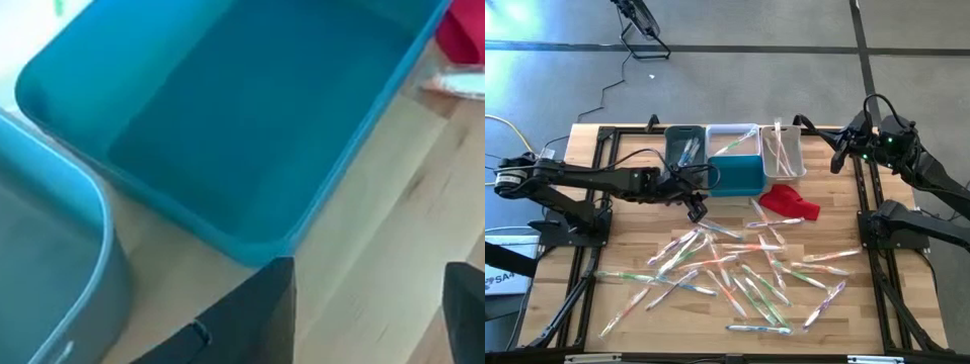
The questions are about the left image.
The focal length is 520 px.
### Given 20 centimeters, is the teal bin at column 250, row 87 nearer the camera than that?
no

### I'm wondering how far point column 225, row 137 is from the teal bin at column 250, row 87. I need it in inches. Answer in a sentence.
A string stretched from the teal bin at column 250, row 87 to point column 225, row 137 would measure 1.3 inches.

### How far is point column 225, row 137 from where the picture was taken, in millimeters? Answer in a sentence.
From the lens, point column 225, row 137 is about 273 millimeters away.

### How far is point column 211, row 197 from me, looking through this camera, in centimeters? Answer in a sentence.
The estimated depth of point column 211, row 197 from the camera is 26.0 centimeters.

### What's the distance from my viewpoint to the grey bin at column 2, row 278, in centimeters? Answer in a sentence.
Seen from the camera, the grey bin at column 2, row 278 lies at a depth of 24.8 centimeters.

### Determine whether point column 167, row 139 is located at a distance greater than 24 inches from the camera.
no

